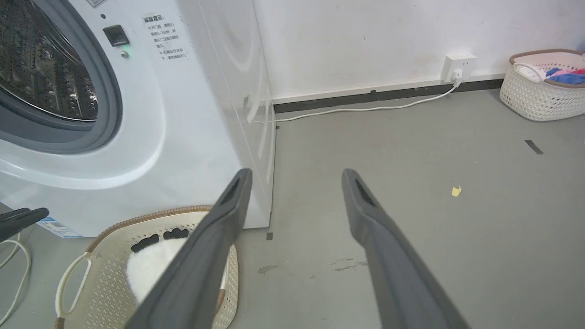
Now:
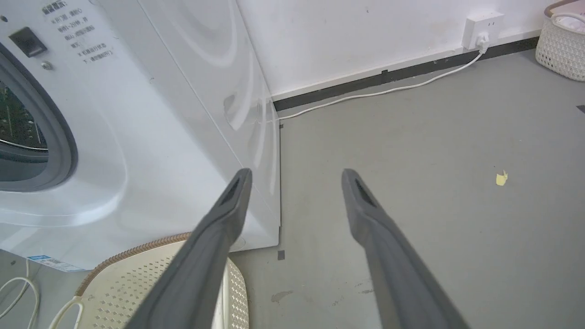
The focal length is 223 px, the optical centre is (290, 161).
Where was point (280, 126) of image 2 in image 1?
[277, 127]
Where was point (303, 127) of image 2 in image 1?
[297, 131]
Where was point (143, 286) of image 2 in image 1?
[143, 252]
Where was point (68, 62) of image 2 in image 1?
[149, 56]
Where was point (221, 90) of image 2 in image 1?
[242, 90]
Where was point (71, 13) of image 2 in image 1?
[165, 24]
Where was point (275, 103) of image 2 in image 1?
[275, 106]
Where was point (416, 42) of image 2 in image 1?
[402, 70]
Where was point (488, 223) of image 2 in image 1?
[441, 224]
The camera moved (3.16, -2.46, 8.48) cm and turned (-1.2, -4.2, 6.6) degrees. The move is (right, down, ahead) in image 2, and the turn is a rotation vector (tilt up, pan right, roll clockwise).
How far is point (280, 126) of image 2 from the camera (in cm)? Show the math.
Match in image 1: (277, 127)
Lens distortion: small
Corrected for the turn = (277, 127) rotated by (1.2, 4.2, -6.6) degrees = (289, 123)
Shift in x = 289 - 280 = 9 px, too small to triangulate
Depth by eye ≈ 79.7 cm
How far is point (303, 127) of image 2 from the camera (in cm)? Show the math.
Match in image 1: (297, 131)
Lens distortion: small
Corrected for the turn = (297, 131) rotated by (1.2, 4.2, -6.6) degrees = (310, 125)
Shift in x = 310 - 303 = 7 px, too small to triangulate
Depth by eye ≈ 76.0 cm
